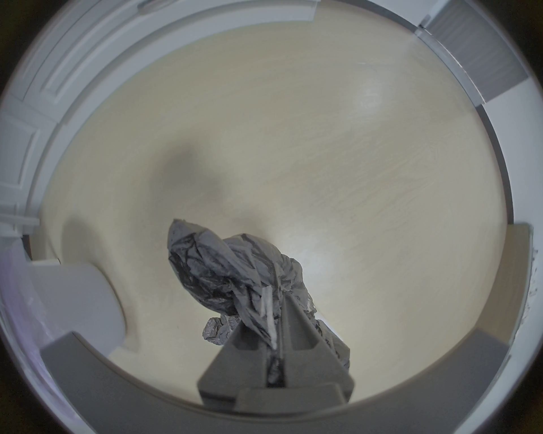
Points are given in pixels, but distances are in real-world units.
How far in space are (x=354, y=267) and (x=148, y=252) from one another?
0.30 meters

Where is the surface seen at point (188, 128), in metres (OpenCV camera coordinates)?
(-0.126, -0.136, 0.185)

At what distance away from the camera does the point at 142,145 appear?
0.18 metres

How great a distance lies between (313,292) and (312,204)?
118 mm

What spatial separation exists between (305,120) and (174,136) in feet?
0.67

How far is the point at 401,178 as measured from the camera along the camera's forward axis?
0.659 feet

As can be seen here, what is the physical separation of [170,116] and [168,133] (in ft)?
0.12

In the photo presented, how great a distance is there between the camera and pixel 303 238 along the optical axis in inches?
7.33

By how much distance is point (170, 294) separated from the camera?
174mm

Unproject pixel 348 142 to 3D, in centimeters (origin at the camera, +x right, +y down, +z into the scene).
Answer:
(12.0, -11.6, 19.7)

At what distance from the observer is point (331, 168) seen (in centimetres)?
19.3

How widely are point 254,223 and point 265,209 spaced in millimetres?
23

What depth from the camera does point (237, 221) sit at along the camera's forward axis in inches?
7.23

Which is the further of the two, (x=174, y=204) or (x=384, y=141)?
(x=384, y=141)

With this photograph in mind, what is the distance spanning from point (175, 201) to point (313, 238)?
0.19m

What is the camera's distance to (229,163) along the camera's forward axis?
0.612 ft

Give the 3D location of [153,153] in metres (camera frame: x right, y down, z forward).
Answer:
(-0.187, -0.102, 0.181)

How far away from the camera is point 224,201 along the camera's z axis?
18.4 cm

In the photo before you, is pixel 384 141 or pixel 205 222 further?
pixel 384 141

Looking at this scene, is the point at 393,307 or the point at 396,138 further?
the point at 396,138

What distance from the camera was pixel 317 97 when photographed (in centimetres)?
19.9
